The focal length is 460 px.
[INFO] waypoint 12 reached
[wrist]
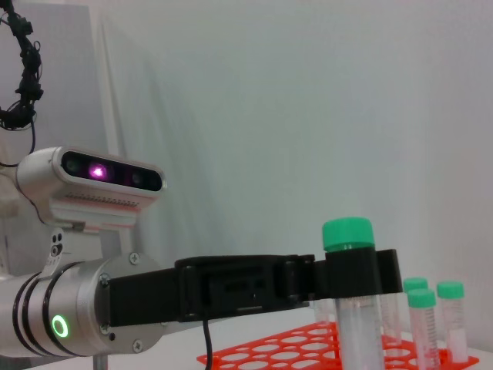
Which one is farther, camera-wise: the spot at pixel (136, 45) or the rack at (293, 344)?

From the camera's viewpoint, the farther of the spot at pixel (136, 45) and the rack at (293, 344) is the spot at pixel (136, 45).

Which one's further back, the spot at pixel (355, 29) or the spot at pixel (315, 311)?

Of the spot at pixel (355, 29) and the spot at pixel (315, 311), the one farther from the camera is the spot at pixel (355, 29).

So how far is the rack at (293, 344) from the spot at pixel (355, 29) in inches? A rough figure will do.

The actual distance between the rack at (293, 344) and the spot at pixel (355, 29) is close to 18 inches.

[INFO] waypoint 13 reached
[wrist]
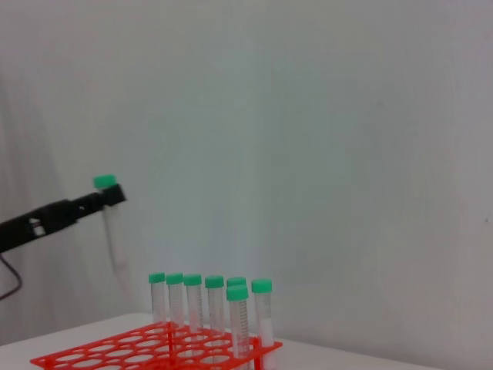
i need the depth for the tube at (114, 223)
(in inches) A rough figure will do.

In camera coordinates, the tube at (114, 223) has a depth of 36 inches.

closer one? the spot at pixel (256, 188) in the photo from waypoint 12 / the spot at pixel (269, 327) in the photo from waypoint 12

Of the spot at pixel (256, 188) in the photo from waypoint 12 and the spot at pixel (269, 327) in the photo from waypoint 12, the lower depth value goes to the spot at pixel (269, 327) in the photo from waypoint 12.

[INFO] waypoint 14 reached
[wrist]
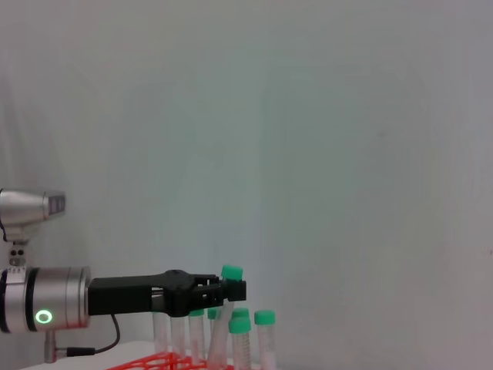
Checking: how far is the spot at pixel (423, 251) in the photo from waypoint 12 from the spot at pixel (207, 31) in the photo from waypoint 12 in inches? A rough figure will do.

The actual distance between the spot at pixel (423, 251) in the photo from waypoint 12 and the spot at pixel (207, 31) in the photo from waypoint 12 is close to 25 inches.

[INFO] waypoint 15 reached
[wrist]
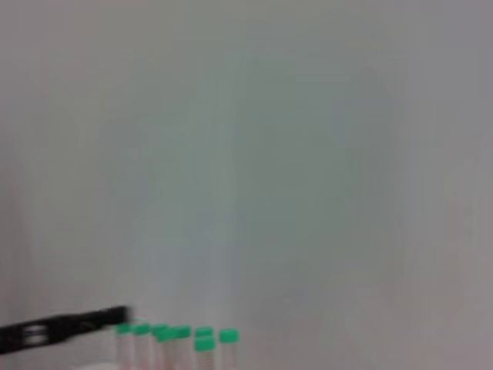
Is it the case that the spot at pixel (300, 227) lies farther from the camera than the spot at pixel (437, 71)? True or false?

True.

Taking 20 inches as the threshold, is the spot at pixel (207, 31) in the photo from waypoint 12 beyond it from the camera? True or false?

True.

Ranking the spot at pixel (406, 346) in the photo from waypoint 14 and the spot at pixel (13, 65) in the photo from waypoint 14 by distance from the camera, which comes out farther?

Given the spot at pixel (406, 346) in the photo from waypoint 14 and the spot at pixel (13, 65) in the photo from waypoint 14, the farther one from the lens is the spot at pixel (13, 65) in the photo from waypoint 14.

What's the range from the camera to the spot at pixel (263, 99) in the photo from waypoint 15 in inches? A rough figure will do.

In camera coordinates, the spot at pixel (263, 99) in the photo from waypoint 15 has a depth of 27 inches.

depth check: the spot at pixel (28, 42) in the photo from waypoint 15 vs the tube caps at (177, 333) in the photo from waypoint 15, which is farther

Of the pair the spot at pixel (28, 42) in the photo from waypoint 15 and the tube caps at (177, 333) in the photo from waypoint 15, the one farther out is the spot at pixel (28, 42) in the photo from waypoint 15.

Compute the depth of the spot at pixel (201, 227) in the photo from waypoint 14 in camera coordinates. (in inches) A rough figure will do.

The spot at pixel (201, 227) in the photo from waypoint 14 is at a depth of 31 inches.

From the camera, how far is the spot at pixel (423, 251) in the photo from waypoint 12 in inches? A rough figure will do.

From where the picture was taken, the spot at pixel (423, 251) in the photo from waypoint 12 is about 25 inches away.

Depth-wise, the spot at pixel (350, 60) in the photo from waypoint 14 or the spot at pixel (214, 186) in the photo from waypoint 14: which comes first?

Of the spot at pixel (350, 60) in the photo from waypoint 14 and the spot at pixel (214, 186) in the photo from waypoint 14, the one in front from the camera's view is the spot at pixel (350, 60) in the photo from waypoint 14.

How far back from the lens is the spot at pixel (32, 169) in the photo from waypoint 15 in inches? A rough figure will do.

The distance between the camera and the spot at pixel (32, 169) in the photo from waypoint 15 comes out to 40 inches.

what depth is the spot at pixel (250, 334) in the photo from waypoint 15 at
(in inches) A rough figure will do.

The estimated depth of the spot at pixel (250, 334) in the photo from waypoint 15 from the camera is 28 inches.

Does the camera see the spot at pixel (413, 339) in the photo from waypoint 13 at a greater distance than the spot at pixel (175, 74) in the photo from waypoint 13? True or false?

False.

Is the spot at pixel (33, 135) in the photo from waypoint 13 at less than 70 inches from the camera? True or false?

True.

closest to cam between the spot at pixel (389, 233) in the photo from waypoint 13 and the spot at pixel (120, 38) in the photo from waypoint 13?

In the comparison between the spot at pixel (389, 233) in the photo from waypoint 13 and the spot at pixel (120, 38) in the photo from waypoint 13, the closer to the camera is the spot at pixel (389, 233) in the photo from waypoint 13.

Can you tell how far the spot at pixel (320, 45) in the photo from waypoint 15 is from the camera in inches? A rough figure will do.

The distance from the camera to the spot at pixel (320, 45) in the photo from waypoint 15 is 25 inches.

